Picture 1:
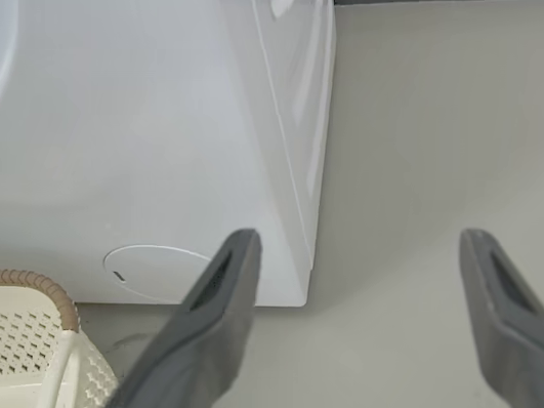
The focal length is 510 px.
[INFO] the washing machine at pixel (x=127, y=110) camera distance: 30.5 cm
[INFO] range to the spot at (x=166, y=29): 25.7 cm
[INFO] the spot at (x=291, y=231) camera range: 41.1 cm
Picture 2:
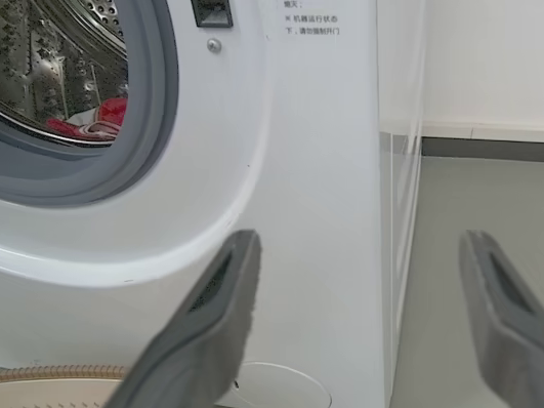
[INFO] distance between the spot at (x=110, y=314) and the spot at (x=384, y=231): 29.9 cm
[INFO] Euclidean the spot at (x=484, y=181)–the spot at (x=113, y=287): 67.6 cm
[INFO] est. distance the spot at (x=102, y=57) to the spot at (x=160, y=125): 51.2 cm
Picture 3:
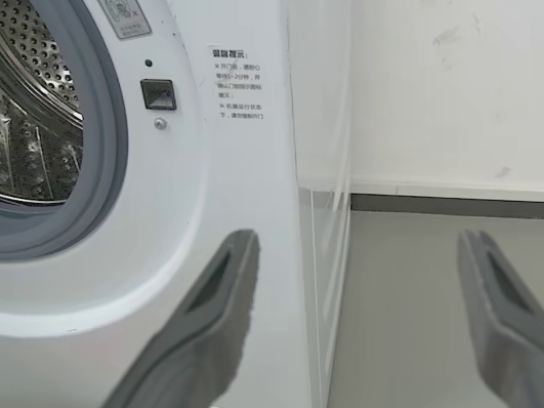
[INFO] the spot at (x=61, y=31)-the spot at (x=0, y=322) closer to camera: the spot at (x=61, y=31)
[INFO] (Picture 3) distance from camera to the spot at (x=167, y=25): 34.5 cm
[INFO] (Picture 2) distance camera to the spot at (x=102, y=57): 82.0 cm
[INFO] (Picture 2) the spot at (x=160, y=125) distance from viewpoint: 37.0 cm
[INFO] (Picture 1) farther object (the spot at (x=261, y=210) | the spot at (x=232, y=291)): the spot at (x=261, y=210)
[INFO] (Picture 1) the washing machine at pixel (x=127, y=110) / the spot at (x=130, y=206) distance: 9.8 cm
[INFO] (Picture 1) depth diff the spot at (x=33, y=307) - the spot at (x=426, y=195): -14.7 cm
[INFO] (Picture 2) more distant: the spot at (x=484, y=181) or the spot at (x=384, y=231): the spot at (x=484, y=181)
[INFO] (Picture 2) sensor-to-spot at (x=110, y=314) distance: 52.0 cm
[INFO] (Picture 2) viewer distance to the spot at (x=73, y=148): 52.7 cm
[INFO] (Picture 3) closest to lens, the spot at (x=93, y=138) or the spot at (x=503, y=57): the spot at (x=93, y=138)
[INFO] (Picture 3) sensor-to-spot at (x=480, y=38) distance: 83.1 cm
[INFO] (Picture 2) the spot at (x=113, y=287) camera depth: 48.7 cm
